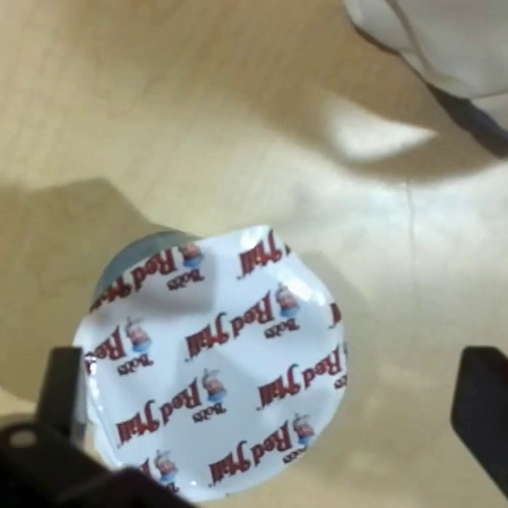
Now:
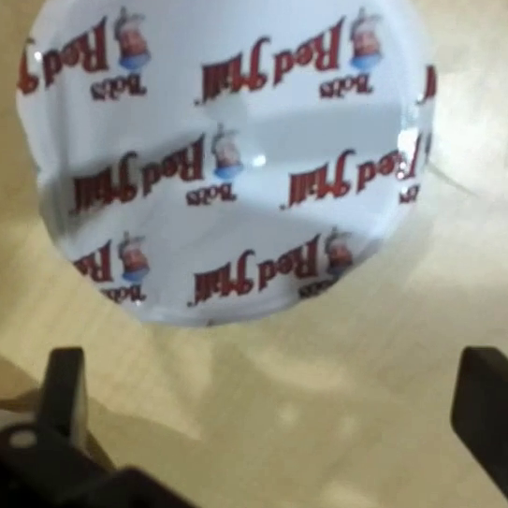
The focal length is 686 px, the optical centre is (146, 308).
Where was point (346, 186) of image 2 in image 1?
[297, 386]
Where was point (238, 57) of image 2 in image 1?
[207, 327]
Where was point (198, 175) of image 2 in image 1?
[197, 402]
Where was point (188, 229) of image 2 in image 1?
[198, 438]
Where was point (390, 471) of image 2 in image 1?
out of view
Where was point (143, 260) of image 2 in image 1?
[172, 465]
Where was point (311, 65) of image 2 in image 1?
[255, 321]
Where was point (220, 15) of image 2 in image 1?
[190, 307]
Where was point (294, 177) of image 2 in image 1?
[261, 388]
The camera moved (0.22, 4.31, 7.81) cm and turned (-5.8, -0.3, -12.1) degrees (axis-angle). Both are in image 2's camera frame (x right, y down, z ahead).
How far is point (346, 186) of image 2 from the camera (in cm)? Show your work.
In image 1: (297, 386)
Lens distortion: small
Corrected for the turn = (297, 386) rotated by (5.8, 0.3, 12.1) degrees = (287, 347)
Shift in y = 347 - 186 = 161 px
Pixels from centre = 347 - 308 = 39 px
Depth = (focal length · move down - pixels from centre · move ahead) / shift = (686 · 4.31 - 39 · 7.81) / 161 = (2956.66 - 304.59) / 161 = 2652.07 / 161 = 16.5 cm
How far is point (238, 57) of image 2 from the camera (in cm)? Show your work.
In image 1: (207, 327)
Lens distortion: small
Corrected for the turn = (207, 327) rotated by (5.8, 0.3, 12.1) degrees = (213, 271)
Shift in y = 271 - 57 = 214 px
Pixels from centre = 271 - 308 = -37 px
Depth = (focal length · move down - pixels from centre · move ahead) / shift = (686 · 4.31 - (-37) · 7.81) / 214 = (2956.66 - (-288.97)) / 214 = 3245.63 / 214 = 15.2 cm
